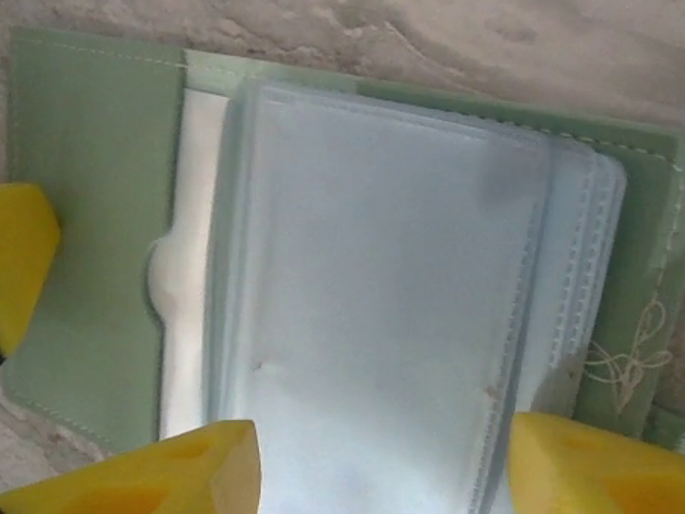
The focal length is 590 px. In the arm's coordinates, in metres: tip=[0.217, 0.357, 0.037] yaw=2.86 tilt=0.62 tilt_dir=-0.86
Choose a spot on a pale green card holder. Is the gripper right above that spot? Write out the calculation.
Pale green card holder: pixel (94, 102)
Where the gripper would land: (433, 403)
Error right in the picture: about -0.091 m
Error up in the picture: about 0.060 m
Picture right, in the arm's axes = (cos(yaw), sin(yaw)) = (cos(2.86), sin(2.86)) = (-0.961, 0.278)
Picture up, in the arm's axes = (-sin(yaw), cos(yaw)) = (-0.278, -0.961)
Move = error right * picture right + error up * picture up = -0.091 * (-0.961, 0.278) + 0.060 * (-0.278, -0.961) = (0.071, -0.083) m
New position = tip + move = (0.217, 0.357) + (0.071, -0.083) = (0.288, 0.274) m
Length of the move = sqrt(0.071^2 + (-0.083)^2) = 0.109 m
Lined up (within 0.02 m)? 0.109 >= 0.02, so no
